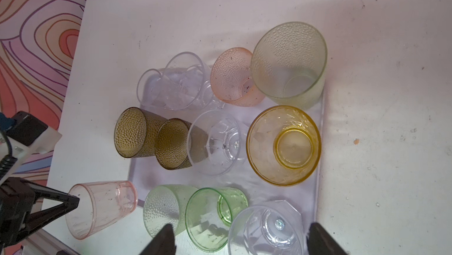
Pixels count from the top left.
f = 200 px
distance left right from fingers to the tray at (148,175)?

18 cm to the left

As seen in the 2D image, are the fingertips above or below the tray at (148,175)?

below

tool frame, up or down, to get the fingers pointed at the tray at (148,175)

down

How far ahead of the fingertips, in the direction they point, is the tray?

26 cm

